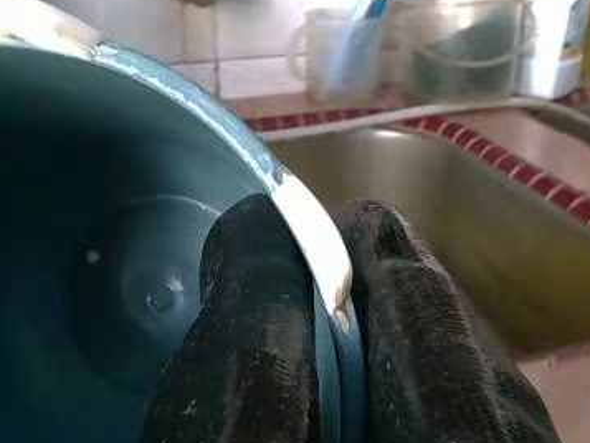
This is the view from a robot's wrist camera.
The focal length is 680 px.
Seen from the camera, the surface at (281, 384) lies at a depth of 6.0 cm.
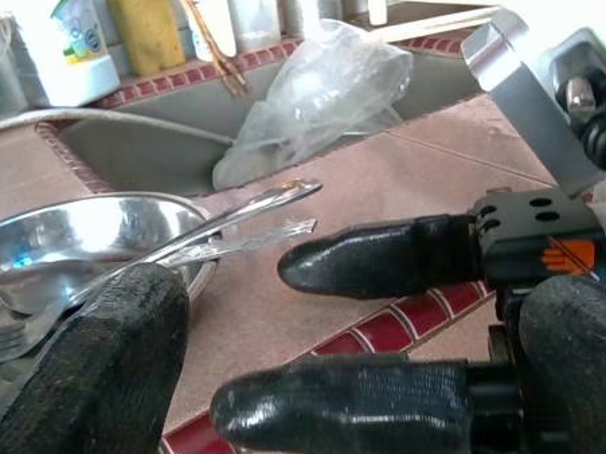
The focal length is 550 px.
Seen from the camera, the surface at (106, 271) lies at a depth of 24.5 cm.
